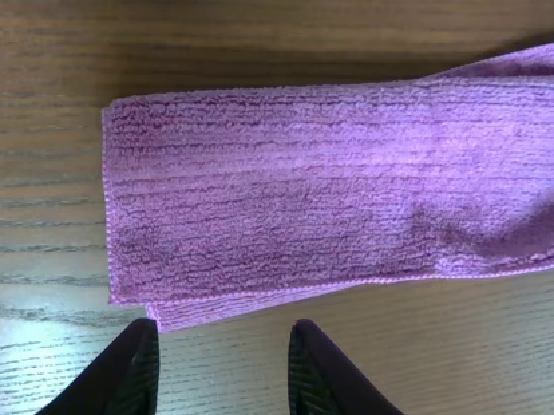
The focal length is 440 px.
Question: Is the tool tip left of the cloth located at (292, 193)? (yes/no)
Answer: Yes

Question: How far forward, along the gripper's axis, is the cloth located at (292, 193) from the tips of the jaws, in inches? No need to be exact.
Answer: 4 in along the approach axis.

